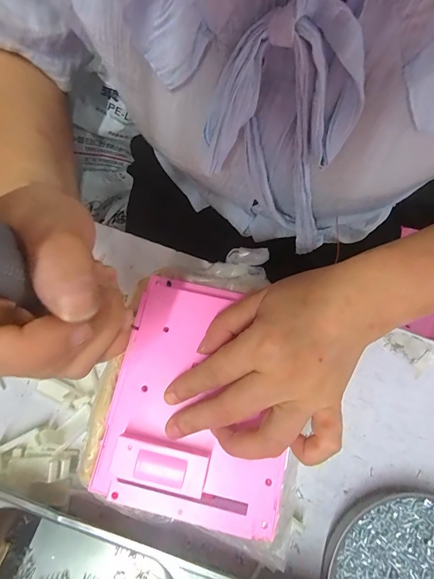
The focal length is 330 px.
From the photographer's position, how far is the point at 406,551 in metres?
0.239

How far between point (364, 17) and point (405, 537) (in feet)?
1.086

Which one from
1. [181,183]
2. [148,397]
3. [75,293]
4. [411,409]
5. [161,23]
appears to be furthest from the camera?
[181,183]

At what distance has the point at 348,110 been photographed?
0.190m

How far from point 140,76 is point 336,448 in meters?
0.264

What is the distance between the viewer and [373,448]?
27.6 centimetres

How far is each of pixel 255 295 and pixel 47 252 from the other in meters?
0.144

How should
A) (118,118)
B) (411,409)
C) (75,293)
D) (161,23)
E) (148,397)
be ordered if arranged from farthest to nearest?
(118,118) → (411,409) → (148,397) → (161,23) → (75,293)

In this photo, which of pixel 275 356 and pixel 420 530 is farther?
pixel 420 530

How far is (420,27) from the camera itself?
0.507ft

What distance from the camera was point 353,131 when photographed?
0.200 m

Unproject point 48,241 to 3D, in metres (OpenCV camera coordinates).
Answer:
(-0.056, -0.016, 0.109)

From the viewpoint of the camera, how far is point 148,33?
18.5cm

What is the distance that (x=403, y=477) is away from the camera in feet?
0.885

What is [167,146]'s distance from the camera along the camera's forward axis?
25.1cm

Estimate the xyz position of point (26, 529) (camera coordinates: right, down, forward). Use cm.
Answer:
(-14.7, 18.5, 25.3)

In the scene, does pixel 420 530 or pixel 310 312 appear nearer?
pixel 310 312

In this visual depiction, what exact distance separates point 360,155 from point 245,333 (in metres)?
0.136

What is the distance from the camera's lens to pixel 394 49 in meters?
0.165

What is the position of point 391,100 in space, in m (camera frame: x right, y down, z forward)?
(0.097, -0.105, 0.183)

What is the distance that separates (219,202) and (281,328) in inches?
7.34

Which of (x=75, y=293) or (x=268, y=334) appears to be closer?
(x=75, y=293)

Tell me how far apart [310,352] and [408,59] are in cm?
16.2
